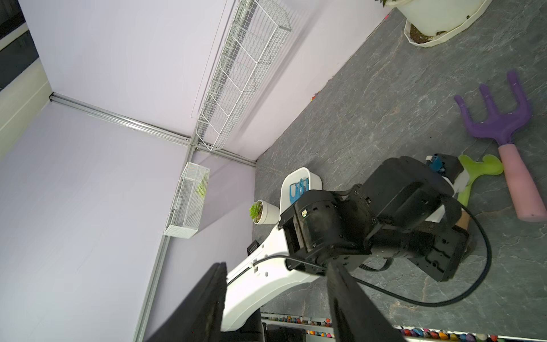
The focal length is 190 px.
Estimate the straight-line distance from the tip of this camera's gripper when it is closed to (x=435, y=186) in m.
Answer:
0.18

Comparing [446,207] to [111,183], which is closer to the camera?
[446,207]

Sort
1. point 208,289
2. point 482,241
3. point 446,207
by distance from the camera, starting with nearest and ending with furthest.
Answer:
point 208,289, point 446,207, point 482,241

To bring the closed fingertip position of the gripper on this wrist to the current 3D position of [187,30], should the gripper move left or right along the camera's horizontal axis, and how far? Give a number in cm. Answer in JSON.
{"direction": "left", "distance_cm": 26.8}

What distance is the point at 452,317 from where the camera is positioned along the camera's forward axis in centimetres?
29.3

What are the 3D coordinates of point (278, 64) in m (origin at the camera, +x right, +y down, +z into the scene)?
(0.015, -0.348, 0.703)

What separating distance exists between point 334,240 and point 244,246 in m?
0.83

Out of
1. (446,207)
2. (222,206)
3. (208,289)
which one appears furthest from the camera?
(222,206)

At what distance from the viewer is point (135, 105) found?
0.80 meters

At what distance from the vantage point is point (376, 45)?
22.31 inches

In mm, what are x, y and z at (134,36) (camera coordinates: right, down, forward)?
(-439, -380, 599)

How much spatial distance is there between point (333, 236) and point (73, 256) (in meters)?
0.87

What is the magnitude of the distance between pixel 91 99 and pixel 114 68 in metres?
0.22

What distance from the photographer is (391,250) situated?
20.8cm

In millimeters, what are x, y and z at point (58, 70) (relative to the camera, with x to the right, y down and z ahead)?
(-778, -321, 689)

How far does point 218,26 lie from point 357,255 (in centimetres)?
66.2

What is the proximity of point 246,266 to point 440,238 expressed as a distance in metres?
0.25

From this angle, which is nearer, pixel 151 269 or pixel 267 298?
pixel 267 298

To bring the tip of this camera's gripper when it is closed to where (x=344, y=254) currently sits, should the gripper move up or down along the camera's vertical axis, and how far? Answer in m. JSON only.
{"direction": "down", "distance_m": 0.034}

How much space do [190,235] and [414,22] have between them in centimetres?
90.9

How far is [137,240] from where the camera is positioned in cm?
72.9

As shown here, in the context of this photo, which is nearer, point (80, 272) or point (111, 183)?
point (80, 272)

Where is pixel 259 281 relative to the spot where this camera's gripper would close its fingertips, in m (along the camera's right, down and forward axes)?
(-0.018, 0.074, 0.129)

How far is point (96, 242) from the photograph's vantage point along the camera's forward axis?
0.67 metres

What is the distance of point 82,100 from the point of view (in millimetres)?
785

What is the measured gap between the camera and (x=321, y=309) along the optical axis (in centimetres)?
49.0

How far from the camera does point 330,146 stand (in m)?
0.62
